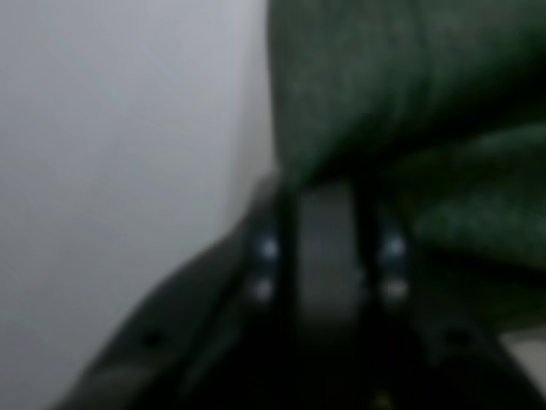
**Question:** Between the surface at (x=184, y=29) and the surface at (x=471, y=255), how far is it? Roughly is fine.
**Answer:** 0.11 meters

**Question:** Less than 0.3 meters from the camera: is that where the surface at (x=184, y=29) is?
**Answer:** Yes

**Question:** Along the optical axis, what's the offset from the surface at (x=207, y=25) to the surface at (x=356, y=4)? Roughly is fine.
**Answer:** -0.05 meters

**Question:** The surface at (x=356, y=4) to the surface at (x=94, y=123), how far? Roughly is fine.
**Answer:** 0.10 meters

